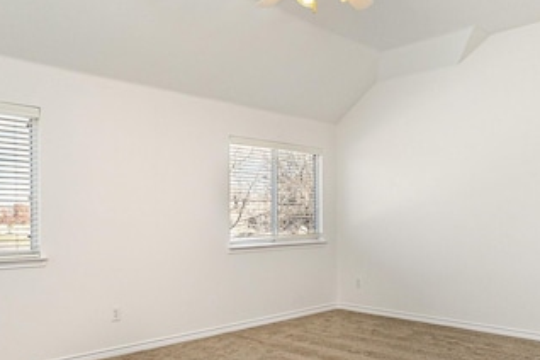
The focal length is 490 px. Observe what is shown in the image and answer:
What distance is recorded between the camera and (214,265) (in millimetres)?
5045

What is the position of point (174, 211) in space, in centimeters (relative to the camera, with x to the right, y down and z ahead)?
(-93, 32, 477)

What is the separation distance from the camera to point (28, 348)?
12.4 feet

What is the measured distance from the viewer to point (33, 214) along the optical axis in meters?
3.98

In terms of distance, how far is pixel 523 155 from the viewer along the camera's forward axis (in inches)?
184

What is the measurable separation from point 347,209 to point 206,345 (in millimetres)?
2643

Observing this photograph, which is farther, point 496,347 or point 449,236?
point 449,236

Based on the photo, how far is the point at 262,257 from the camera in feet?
18.0

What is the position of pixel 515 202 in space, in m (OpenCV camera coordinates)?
(2.43, 0.24, 4.69)

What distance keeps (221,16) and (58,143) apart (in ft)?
5.66

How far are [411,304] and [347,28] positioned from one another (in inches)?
122

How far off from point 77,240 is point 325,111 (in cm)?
332

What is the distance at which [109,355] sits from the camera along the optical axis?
13.8 ft

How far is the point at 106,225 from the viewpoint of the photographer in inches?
169

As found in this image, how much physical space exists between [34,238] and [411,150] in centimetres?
397

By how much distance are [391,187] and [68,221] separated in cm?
355

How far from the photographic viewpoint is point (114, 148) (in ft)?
14.4

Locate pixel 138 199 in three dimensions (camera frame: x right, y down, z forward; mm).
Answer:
(-1200, 196, 4515)

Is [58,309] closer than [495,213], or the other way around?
[58,309]

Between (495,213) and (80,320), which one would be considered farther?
(495,213)

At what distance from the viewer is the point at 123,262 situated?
438cm
